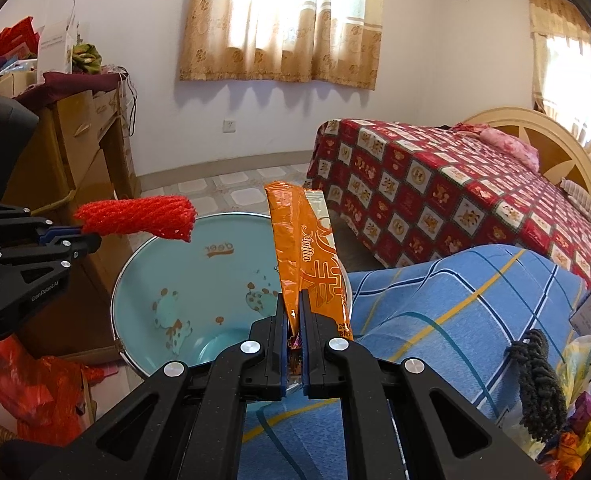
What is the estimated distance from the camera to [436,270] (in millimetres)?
256

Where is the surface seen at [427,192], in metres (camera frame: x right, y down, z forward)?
(0.394, -0.139, 0.647)

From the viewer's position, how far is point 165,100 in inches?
46.06

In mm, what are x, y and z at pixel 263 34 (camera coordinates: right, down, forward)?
(-187, -1273, 1118)

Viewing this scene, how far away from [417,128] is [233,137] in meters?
1.190

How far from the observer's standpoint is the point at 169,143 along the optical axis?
135.9 cm

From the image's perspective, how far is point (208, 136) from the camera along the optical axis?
1477mm

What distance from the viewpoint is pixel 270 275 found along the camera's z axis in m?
0.339

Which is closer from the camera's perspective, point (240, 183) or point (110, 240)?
point (110, 240)

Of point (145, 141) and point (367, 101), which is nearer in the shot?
point (145, 141)

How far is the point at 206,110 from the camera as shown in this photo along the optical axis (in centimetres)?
134.8

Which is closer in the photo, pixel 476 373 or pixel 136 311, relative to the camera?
pixel 476 373

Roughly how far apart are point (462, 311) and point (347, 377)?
189mm

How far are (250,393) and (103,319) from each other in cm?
64.6

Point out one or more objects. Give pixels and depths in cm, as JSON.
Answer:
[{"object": "orange snack wrapper", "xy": [304, 255], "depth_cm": 13.6}, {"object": "blue plaid cloth", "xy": [452, 294], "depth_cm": 20.3}]

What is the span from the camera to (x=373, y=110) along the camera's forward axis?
2.009m

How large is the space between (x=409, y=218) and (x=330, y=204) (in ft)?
1.453

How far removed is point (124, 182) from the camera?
103.2 centimetres
